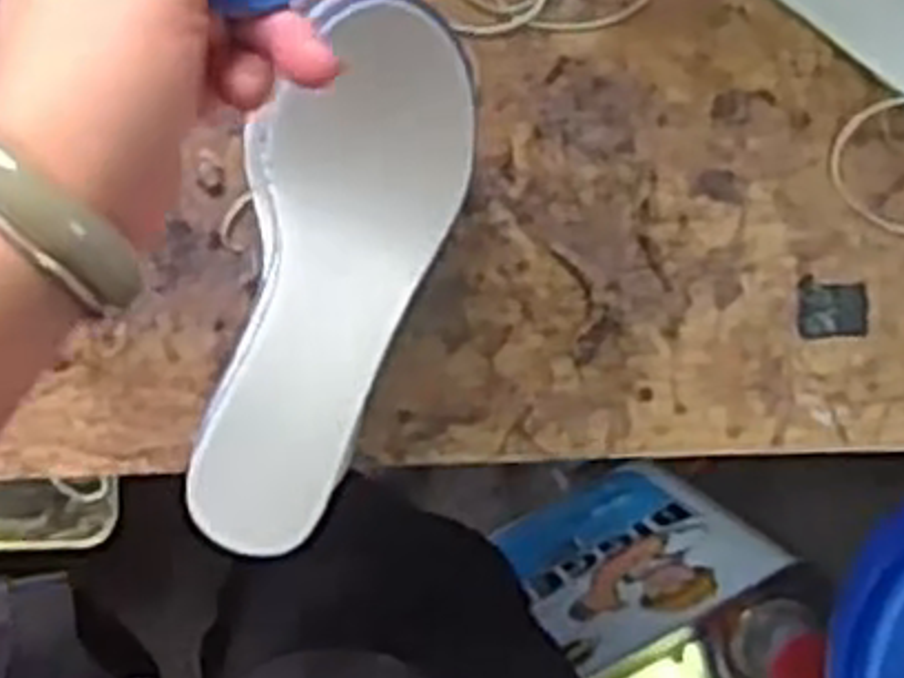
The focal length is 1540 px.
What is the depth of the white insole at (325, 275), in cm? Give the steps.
Opposite edges: (426, 7), (197, 529)
Real size ≈ 21.1 cm
Size in pixels = √((426 − 197)² + (529 − 7)²) = 570 px
Distance from the camera = focal length × real size / size in pixels = 1540 × 21.1 / 570 = 57.0 cm
